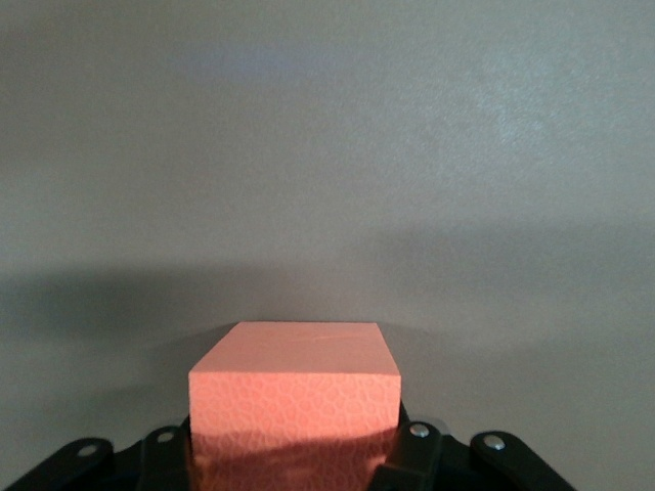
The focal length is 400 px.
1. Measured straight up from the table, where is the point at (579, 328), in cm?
Roughly 0.0 cm
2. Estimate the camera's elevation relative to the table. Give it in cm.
Roughly 17.1 cm
